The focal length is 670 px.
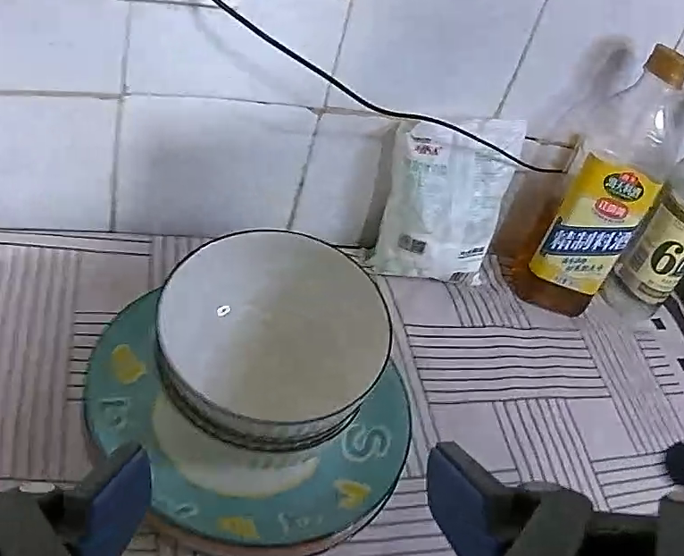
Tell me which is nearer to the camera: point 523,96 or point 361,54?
point 361,54

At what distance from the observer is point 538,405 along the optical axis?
1.700 feet

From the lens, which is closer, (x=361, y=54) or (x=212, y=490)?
(x=212, y=490)

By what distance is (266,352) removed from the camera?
35.3 centimetres

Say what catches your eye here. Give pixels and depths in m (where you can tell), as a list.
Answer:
- white bag (445, 196): 0.531 m
- teal plate (114, 410): 0.370 m
- cable (327, 76)

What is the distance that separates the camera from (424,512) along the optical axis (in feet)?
1.38

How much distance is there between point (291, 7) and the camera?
438 millimetres

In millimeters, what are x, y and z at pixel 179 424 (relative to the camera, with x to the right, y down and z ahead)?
(-96, 86, 383)

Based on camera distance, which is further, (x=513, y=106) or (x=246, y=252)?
(x=513, y=106)

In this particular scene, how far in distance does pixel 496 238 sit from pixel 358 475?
12.46 inches

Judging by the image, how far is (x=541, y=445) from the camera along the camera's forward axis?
48.8 cm

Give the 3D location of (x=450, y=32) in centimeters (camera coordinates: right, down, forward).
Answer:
(8.4, -18.6, 48.1)

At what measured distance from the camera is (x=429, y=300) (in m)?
0.58

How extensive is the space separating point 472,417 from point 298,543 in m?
0.20

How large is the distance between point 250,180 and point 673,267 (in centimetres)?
40.8

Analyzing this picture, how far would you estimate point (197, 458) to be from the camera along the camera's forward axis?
37.0 centimetres

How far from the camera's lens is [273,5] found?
0.43 m

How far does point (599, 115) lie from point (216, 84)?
0.32m
